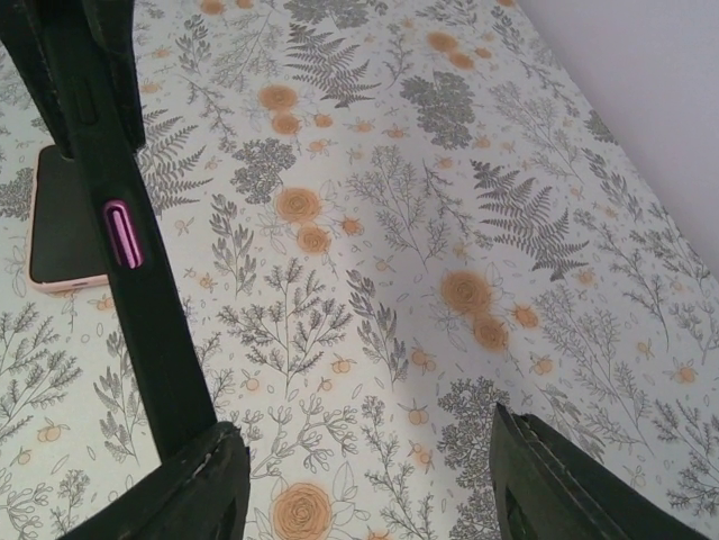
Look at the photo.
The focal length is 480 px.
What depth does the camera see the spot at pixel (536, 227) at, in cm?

47.3

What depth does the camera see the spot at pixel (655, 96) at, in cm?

51.3

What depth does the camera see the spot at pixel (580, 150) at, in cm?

54.1

